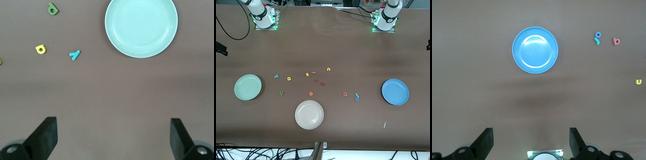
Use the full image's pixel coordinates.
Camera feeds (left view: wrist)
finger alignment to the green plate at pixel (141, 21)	right 5.2 cm, up 10.2 cm
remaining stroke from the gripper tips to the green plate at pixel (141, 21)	39.4 cm
